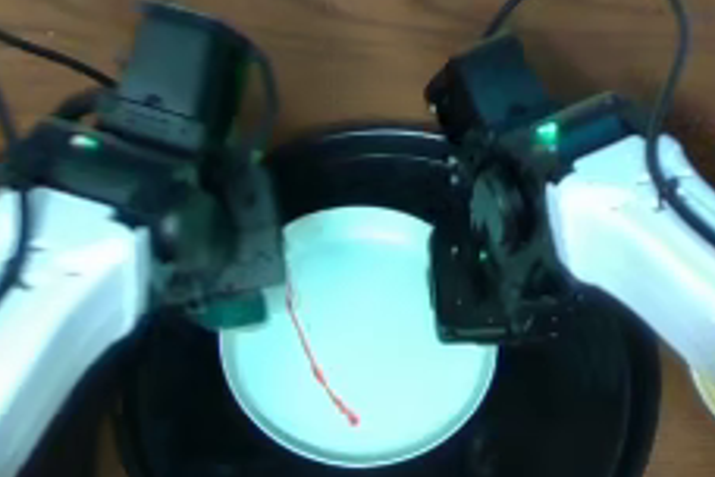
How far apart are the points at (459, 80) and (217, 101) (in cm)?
15.0
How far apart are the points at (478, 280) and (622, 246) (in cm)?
22.0
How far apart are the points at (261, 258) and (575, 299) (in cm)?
20.4
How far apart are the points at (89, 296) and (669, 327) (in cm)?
24.6
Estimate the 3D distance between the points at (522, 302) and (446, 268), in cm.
6.1
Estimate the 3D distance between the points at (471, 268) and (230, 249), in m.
0.162
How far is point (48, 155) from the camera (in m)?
0.604
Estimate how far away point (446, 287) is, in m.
0.858
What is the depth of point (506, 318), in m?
0.850
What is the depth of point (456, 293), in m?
0.857
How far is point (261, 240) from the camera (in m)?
0.779
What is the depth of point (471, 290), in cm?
85.9
